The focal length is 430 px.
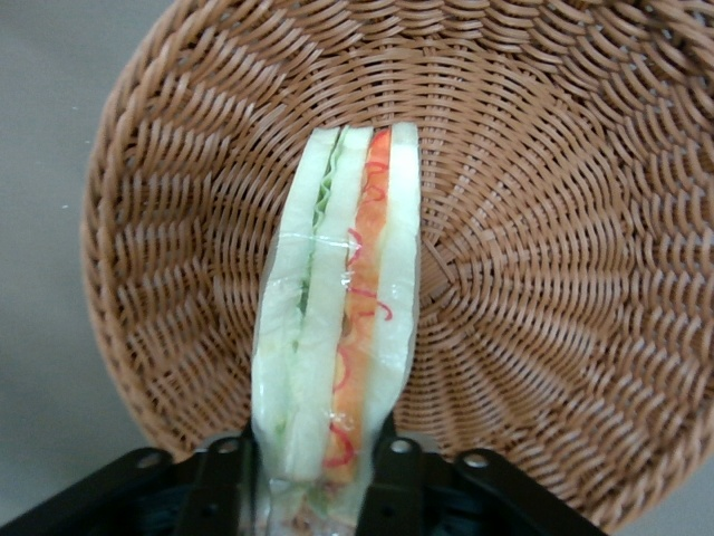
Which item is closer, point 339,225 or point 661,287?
point 339,225

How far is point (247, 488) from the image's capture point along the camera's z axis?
0.365 ft

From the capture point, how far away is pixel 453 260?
0.218 m

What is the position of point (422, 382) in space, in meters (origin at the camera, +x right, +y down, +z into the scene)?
(0.033, 0.058, 0.233)

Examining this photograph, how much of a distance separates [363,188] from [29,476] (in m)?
0.302

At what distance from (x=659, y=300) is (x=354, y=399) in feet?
0.537

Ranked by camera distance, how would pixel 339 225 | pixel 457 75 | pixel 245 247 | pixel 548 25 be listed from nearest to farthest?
1. pixel 339 225
2. pixel 548 25
3. pixel 457 75
4. pixel 245 247

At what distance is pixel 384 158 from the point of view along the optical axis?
0.537 ft

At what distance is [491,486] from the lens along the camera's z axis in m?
0.099

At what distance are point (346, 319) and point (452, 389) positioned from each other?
121 mm

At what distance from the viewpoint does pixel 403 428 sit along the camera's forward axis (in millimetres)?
241

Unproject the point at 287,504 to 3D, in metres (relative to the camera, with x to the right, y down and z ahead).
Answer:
(-0.021, 0.065, 0.122)

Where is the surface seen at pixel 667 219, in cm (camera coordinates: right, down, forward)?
(13.8, -2.4, 19.3)

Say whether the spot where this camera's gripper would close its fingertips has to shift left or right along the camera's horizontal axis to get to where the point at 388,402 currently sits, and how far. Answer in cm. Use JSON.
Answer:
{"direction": "right", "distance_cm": 2.1}

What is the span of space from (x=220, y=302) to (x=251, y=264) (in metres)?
0.029

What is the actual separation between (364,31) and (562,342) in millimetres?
177

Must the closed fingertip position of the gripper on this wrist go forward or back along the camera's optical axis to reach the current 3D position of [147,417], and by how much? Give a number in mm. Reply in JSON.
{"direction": "forward", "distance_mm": 38}

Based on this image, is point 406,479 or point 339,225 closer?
point 406,479

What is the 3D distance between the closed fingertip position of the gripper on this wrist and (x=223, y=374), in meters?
0.093

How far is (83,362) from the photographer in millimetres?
262

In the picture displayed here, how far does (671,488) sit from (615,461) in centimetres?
2.2

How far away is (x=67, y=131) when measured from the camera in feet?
0.749

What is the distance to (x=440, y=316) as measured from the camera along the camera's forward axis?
8.91 inches

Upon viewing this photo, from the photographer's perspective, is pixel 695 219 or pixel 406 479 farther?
pixel 695 219

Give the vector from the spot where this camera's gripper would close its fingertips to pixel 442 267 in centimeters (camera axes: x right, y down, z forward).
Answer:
(5.4, -5.6, 5.5)

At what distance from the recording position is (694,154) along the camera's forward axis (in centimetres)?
17.2

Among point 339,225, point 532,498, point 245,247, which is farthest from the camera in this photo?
point 245,247
